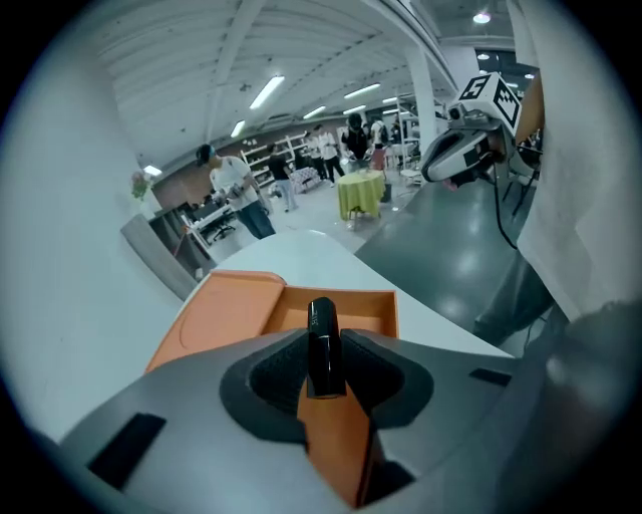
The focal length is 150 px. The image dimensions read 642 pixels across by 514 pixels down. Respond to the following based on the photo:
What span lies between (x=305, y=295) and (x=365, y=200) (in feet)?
6.067

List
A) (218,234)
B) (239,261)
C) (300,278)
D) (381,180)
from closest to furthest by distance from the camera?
(300,278) → (239,261) → (381,180) → (218,234)

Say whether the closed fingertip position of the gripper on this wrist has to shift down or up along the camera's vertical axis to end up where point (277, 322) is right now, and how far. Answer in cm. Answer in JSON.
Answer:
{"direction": "down", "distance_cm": 3.2}

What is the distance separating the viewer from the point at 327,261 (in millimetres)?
274

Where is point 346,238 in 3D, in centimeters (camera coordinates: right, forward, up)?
(31.1, 202.6, 21.2)

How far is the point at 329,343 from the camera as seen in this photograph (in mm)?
101

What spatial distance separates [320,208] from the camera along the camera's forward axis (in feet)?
9.781

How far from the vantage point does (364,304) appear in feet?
0.513

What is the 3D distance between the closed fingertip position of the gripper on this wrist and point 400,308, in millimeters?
109

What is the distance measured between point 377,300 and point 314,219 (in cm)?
264.1

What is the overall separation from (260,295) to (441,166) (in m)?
0.270

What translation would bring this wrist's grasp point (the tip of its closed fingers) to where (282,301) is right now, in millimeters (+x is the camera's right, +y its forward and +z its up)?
(-61, 77, -8)

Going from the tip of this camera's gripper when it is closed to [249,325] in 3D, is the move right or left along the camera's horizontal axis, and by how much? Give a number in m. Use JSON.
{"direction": "left", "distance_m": 0.080}

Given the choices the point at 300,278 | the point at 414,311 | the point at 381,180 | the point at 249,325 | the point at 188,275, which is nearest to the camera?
the point at 249,325

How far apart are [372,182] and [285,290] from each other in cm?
182.0

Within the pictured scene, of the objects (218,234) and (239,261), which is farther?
(218,234)

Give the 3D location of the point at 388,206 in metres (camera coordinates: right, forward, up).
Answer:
(1.101, 2.388, 0.809)

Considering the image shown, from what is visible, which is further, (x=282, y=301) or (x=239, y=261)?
(x=239, y=261)

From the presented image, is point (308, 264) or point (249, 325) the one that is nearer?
point (249, 325)

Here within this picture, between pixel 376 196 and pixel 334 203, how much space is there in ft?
4.395

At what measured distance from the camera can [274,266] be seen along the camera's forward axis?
302mm

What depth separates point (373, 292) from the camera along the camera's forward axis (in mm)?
140

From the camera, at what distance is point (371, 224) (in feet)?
6.953

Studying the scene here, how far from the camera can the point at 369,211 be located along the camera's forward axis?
6.187 feet

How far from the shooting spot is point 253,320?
13.3 cm

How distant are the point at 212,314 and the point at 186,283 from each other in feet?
2.470

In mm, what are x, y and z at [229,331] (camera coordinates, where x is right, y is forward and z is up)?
(-94, 127, -78)
